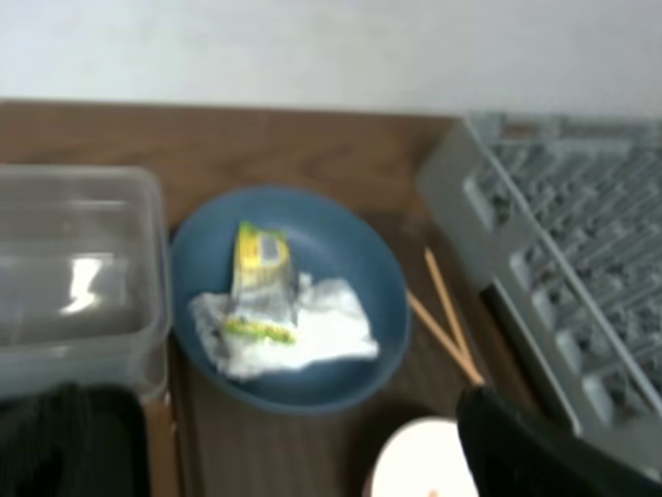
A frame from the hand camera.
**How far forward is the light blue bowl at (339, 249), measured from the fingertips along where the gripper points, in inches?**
12.2

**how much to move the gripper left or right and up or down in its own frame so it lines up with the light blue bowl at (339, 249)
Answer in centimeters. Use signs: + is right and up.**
[+6.3, -11.5]

